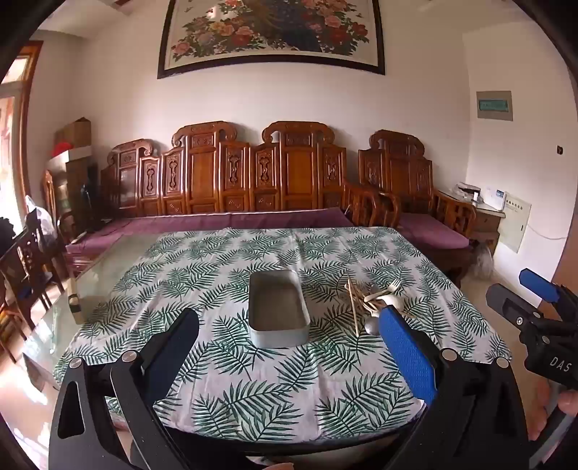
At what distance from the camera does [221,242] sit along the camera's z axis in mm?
837

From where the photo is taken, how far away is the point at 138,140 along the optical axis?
4.414 ft

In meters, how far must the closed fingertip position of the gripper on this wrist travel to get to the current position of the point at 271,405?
0.282

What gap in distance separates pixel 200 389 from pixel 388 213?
1.203 meters

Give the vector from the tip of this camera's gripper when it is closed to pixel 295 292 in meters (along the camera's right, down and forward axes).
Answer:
(0.018, 0.085, 0.439)

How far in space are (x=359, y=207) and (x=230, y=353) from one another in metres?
1.103

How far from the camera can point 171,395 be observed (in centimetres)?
28.6

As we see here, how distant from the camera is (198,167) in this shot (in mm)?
1459

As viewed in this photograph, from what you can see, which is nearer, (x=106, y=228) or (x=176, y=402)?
(x=176, y=402)

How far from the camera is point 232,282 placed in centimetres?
60.8

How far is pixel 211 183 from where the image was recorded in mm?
1490

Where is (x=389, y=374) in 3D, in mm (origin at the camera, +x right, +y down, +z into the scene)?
(190, 242, 339)

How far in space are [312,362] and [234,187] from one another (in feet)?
4.476

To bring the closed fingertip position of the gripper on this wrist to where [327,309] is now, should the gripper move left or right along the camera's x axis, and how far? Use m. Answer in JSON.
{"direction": "right", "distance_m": 0.094}

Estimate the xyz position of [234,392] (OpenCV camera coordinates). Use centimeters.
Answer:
(-9.3, 25.1, 31.4)

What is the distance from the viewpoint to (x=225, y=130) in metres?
1.393

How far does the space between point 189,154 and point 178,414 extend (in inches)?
63.46

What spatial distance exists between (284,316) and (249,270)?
0.223 meters

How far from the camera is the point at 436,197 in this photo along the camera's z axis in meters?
1.502

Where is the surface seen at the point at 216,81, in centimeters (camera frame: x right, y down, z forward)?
(-53.3, -121.9, 125.6)

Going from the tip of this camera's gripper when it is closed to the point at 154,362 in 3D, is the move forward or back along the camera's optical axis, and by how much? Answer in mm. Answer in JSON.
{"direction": "back", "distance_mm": 66}

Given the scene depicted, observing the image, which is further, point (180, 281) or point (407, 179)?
point (407, 179)

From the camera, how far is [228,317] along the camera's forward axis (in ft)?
1.586

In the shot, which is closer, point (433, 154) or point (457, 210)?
point (457, 210)

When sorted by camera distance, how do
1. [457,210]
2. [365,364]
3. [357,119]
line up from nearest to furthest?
[365,364], [457,210], [357,119]

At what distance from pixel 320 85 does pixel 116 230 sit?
5.960 ft

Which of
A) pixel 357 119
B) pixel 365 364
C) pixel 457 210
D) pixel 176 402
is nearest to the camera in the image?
pixel 176 402
